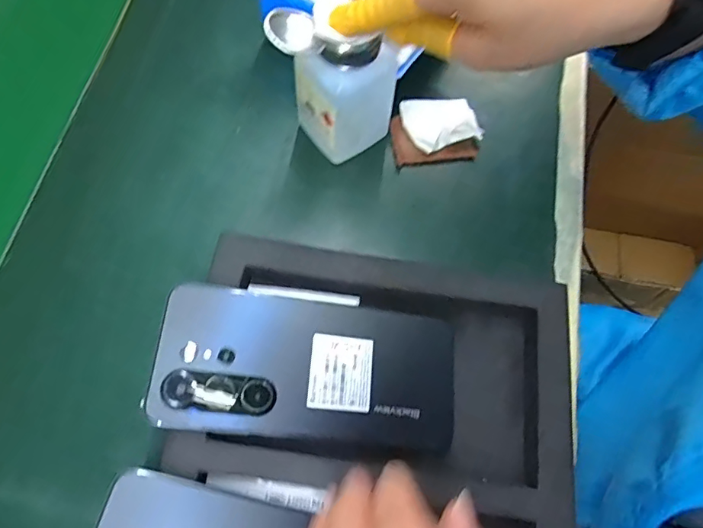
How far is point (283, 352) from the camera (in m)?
0.27
